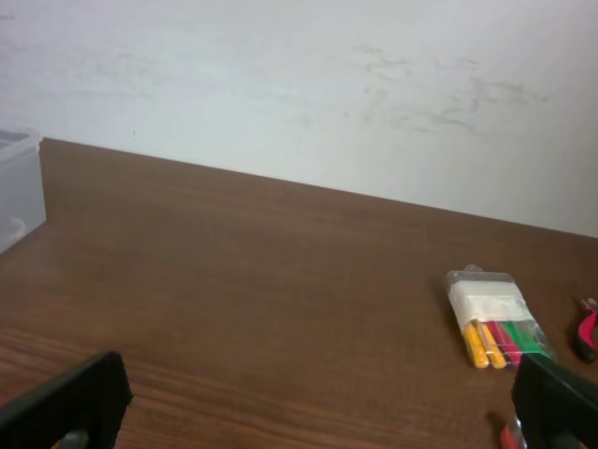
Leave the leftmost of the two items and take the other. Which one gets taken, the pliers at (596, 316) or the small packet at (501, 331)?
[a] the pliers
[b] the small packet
a
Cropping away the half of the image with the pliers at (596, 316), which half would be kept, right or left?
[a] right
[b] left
b
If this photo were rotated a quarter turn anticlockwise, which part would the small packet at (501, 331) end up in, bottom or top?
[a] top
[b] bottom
a
